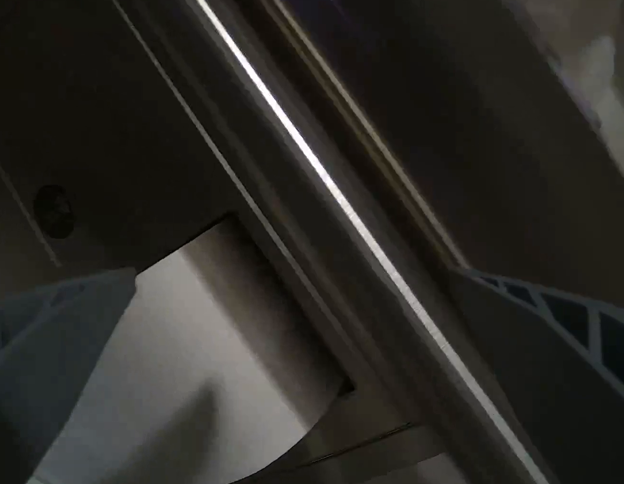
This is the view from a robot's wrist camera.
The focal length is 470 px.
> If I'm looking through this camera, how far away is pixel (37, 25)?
Approx. 26.1 centimeters
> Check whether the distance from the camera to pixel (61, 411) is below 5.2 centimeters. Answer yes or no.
No
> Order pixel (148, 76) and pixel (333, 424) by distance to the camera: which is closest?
Pixel (148, 76)
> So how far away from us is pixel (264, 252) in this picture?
Approx. 26.6 centimeters
